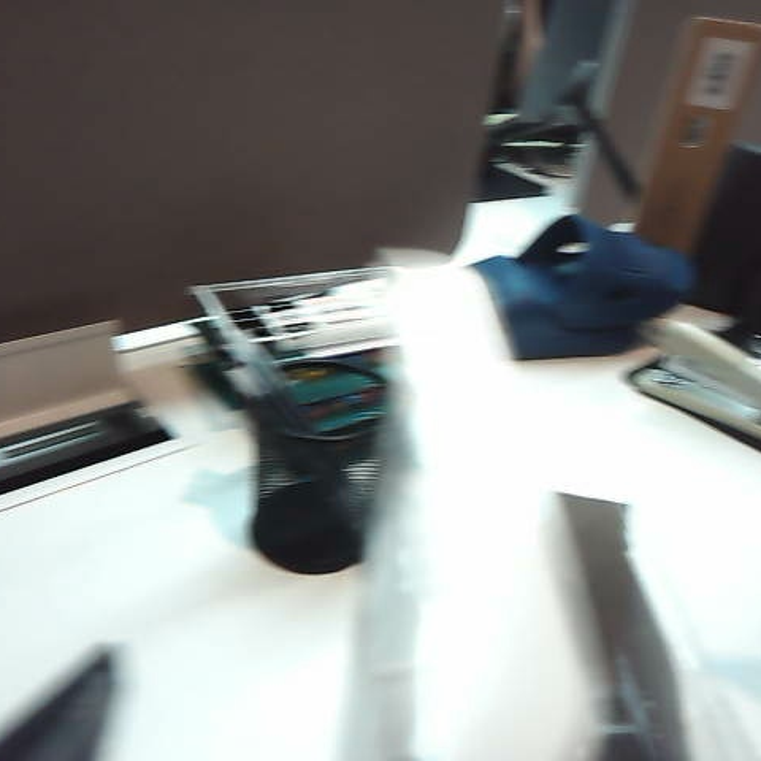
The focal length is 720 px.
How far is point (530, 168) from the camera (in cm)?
131.8
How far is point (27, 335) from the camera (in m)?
0.557
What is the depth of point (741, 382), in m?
0.598
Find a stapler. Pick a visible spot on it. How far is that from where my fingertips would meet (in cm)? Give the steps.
Where the fingertips would meet: pixel (330, 671), depth ≈ 9.5 cm
Stapler: pixel (701, 376), depth ≈ 62.7 cm
Ahead = object depth − fingertip depth = 62.7 − 9.5 = 53.2 cm
Right of the fingertips ≈ 27.1 cm
Down from the fingertips ≈ -4.3 cm
Total distance = √(ahead² + right² + down²) = √(53.2² + 27.1² + (-4.3)²) = 59.9 cm
